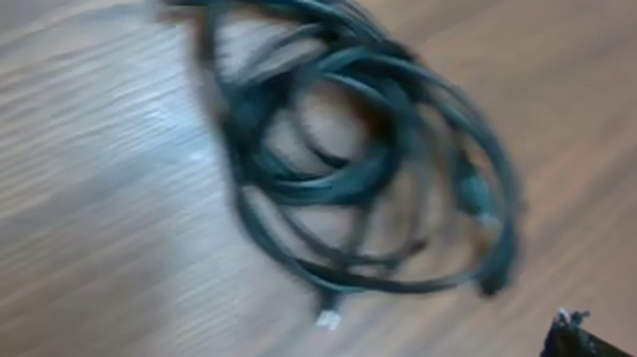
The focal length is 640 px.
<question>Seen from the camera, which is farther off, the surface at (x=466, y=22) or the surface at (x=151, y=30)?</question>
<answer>surface at (x=466, y=22)</answer>
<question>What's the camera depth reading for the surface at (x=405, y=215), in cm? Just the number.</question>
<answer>29.7</answer>
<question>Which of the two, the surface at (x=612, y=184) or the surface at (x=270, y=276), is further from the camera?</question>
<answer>surface at (x=612, y=184)</answer>
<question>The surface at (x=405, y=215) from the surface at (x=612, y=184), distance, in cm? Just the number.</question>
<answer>10.9</answer>
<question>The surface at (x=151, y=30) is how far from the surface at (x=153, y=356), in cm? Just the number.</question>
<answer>13.9</answer>
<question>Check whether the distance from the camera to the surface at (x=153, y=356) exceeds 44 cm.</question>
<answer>No</answer>
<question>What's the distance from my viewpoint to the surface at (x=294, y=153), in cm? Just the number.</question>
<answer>28.5</answer>
